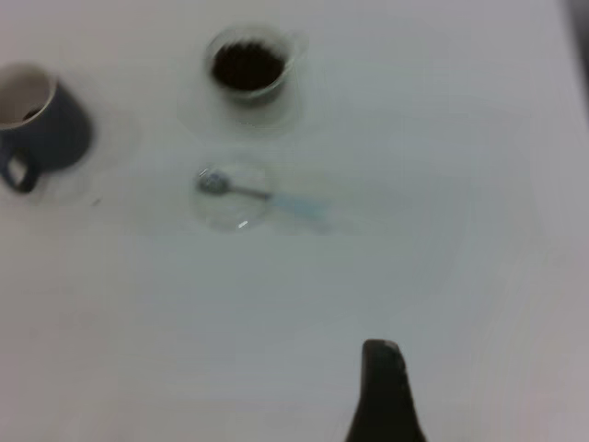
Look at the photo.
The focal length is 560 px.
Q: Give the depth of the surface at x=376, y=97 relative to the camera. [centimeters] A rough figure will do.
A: The photo places the surface at x=376, y=97 at a depth of 60 centimetres.
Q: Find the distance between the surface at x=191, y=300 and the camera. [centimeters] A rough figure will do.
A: Along the camera's viewing axis, the surface at x=191, y=300 is 52 centimetres out.
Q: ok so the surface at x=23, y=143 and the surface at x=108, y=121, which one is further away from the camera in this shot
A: Comparing how far the surface at x=23, y=143 and the surface at x=108, y=121 are from the camera, the farther is the surface at x=108, y=121.
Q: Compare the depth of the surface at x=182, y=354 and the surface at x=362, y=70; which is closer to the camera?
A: When the surface at x=182, y=354 and the surface at x=362, y=70 are compared by distance to the camera, the closer is the surface at x=182, y=354.
